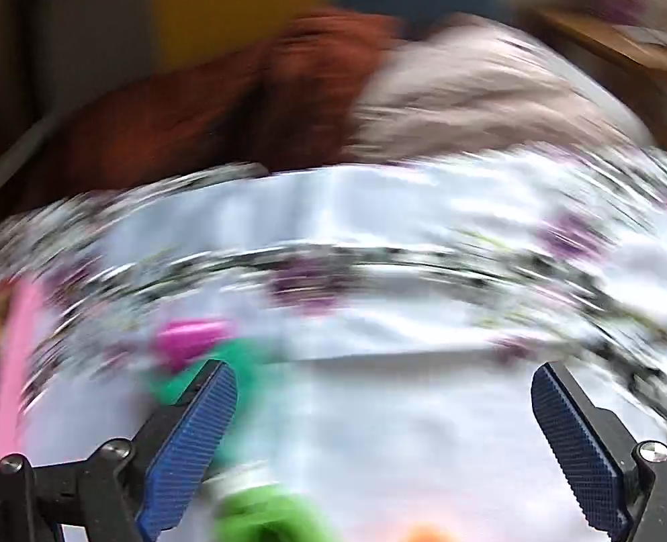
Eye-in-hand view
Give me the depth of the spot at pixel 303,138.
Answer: Approximately 0.55 meters.
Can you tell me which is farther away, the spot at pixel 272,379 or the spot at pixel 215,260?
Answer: The spot at pixel 215,260.
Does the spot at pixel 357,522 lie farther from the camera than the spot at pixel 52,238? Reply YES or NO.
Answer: NO.
